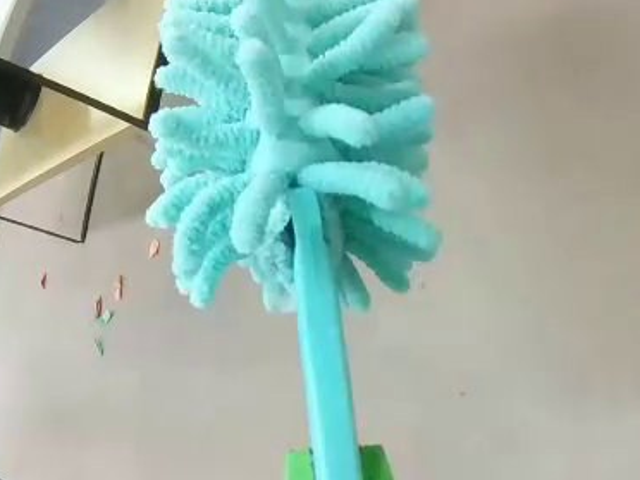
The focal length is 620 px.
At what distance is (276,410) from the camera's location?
52.0 centimetres

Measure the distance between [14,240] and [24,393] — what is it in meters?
0.318

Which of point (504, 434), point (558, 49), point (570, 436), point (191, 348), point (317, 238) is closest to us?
point (317, 238)

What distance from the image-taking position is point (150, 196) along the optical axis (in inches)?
29.86

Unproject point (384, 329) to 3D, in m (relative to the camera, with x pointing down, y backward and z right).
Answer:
(0.069, -0.471, 0.050)

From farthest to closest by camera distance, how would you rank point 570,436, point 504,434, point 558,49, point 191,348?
point 191,348 → point 558,49 → point 504,434 → point 570,436

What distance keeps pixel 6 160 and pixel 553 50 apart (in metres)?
0.645

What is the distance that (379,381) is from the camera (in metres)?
0.460

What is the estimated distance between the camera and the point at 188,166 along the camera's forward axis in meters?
0.171

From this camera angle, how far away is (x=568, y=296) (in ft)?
1.253

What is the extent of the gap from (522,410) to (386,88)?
0.288 meters

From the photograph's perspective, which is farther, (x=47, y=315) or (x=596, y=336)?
(x=47, y=315)

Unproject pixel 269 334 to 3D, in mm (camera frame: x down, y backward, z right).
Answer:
(85, -551, -46)

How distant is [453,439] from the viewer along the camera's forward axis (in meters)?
0.404

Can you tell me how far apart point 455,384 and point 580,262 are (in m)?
0.122

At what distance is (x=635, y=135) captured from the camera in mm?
380

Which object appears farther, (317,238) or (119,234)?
(119,234)

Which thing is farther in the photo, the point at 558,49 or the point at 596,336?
the point at 558,49

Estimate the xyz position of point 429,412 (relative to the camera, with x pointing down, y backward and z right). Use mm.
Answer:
(122, -423, 78)

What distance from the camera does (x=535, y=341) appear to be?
38.8 cm

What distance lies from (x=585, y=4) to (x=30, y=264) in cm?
90.7

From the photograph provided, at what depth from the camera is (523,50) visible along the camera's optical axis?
1.507 ft

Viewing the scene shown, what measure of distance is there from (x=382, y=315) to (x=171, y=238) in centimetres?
31.9
